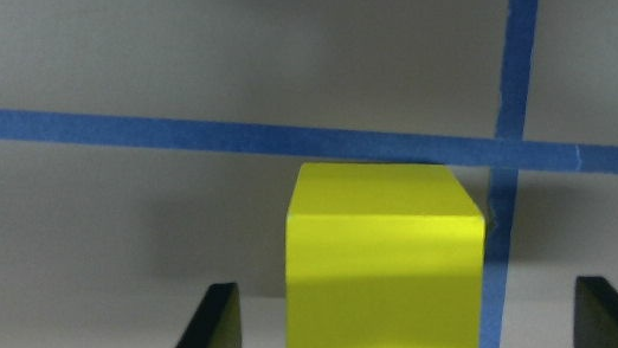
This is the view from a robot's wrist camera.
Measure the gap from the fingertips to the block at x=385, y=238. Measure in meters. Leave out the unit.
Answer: 0.04
